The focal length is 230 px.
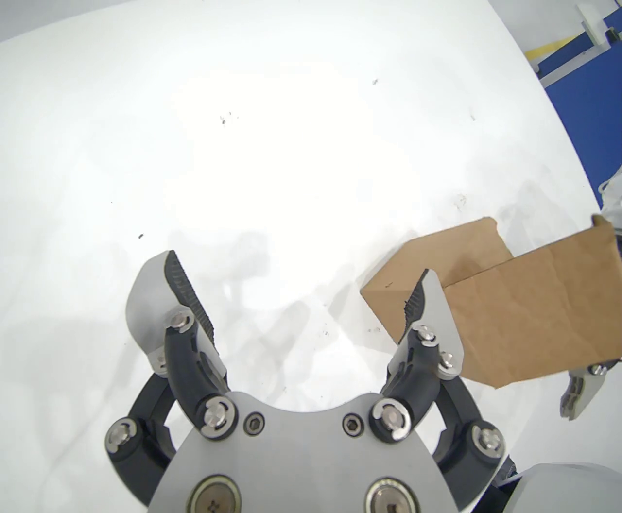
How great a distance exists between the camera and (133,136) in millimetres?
159

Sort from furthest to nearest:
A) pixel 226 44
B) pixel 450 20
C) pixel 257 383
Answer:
1. pixel 450 20
2. pixel 226 44
3. pixel 257 383

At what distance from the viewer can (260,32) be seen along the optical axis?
0.206 m

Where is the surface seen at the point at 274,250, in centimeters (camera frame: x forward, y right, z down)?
(18.4, -2.2, -0.9)

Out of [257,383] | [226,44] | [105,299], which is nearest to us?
[105,299]

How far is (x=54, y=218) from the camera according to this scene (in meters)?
0.137

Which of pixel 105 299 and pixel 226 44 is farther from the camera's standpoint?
pixel 226 44

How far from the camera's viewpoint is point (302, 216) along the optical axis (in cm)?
19.6

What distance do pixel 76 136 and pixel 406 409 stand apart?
0.238 m

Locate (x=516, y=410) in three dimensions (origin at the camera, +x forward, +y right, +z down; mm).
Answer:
(258, 259, 179)

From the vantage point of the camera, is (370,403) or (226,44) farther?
(226,44)

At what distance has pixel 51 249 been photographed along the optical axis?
134mm

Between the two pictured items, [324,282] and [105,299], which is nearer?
[105,299]

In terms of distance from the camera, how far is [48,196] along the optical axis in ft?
0.449

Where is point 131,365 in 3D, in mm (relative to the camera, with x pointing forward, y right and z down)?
(142, -109, 65)

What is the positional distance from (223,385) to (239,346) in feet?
0.302

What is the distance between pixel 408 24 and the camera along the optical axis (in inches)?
11.16

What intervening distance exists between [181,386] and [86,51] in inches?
9.79

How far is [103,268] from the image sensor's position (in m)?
0.143

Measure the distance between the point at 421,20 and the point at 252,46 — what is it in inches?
10.64

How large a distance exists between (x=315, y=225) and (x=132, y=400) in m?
0.177

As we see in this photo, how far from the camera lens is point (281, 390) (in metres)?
0.172

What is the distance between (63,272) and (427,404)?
201 mm
